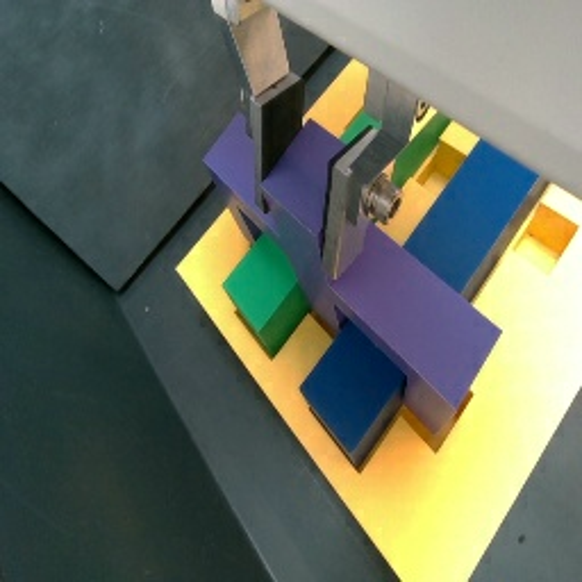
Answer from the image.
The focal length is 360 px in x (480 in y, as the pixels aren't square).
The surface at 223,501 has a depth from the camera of 25.4 centimetres.
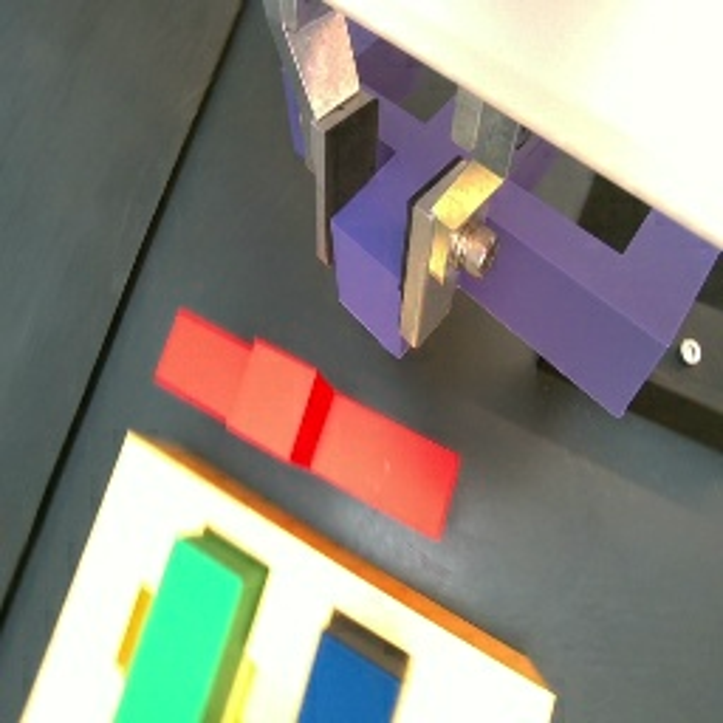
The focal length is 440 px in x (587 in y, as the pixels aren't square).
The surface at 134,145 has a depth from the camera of 30.7 centimetres.
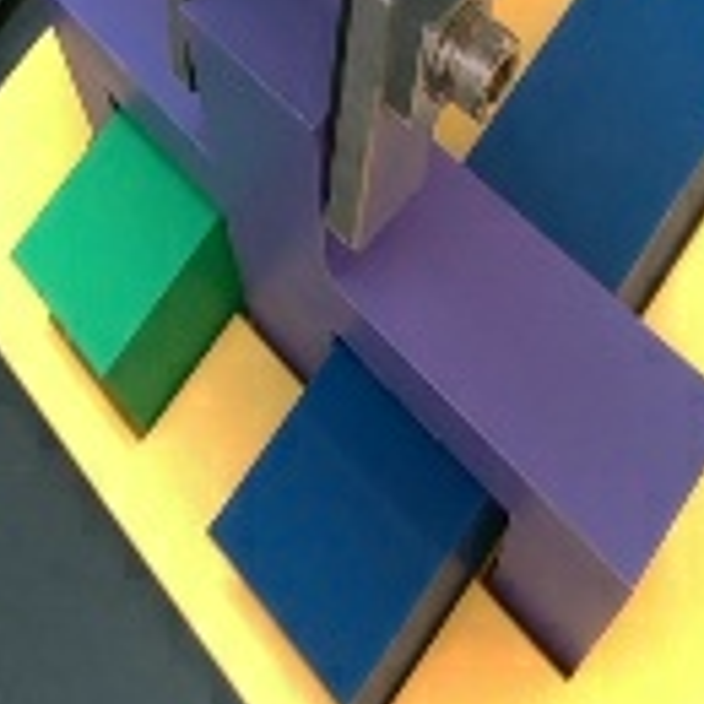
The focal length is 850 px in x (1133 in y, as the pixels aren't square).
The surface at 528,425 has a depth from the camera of 15.5 centimetres.
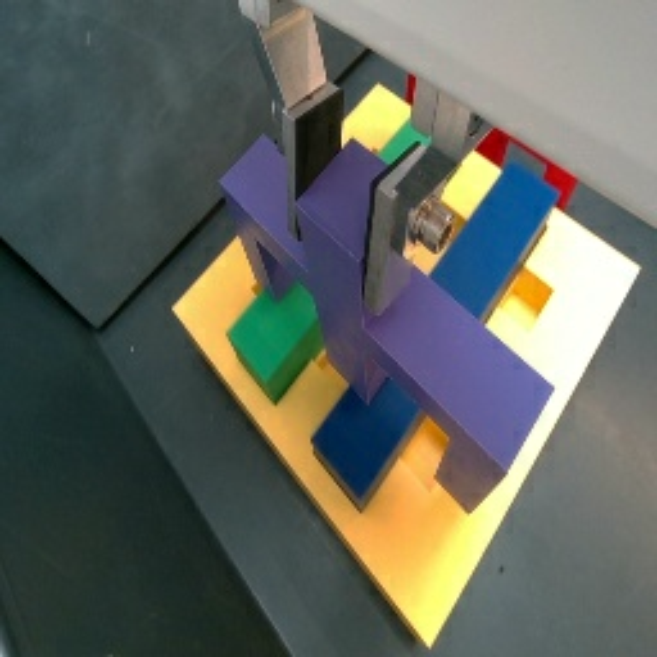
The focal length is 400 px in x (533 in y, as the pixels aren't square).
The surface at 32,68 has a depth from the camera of 31.0 centimetres.
